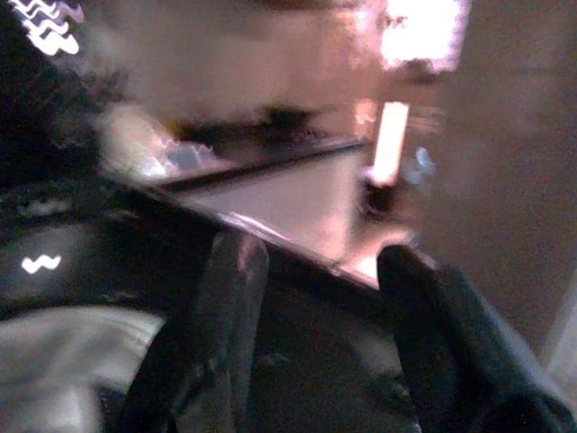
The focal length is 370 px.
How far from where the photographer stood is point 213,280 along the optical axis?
0.07 metres

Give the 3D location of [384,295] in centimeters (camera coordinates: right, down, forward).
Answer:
(2.5, 2.1, 9.7)

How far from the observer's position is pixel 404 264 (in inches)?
3.35

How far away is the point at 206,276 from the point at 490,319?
0.183 ft

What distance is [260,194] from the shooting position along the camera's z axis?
0.89 meters

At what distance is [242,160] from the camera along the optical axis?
34.04 inches

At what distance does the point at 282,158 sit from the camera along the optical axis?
911 mm

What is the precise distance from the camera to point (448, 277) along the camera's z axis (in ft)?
0.25

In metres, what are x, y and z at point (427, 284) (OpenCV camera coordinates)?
(0.028, 0.014, 0.075)

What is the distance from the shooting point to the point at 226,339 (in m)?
0.06

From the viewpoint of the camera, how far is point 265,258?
0.330ft

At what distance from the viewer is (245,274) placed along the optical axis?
0.262 ft

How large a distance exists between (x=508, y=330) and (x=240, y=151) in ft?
2.86

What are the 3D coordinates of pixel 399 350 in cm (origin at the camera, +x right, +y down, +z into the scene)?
(2.6, 3.3, 8.8)
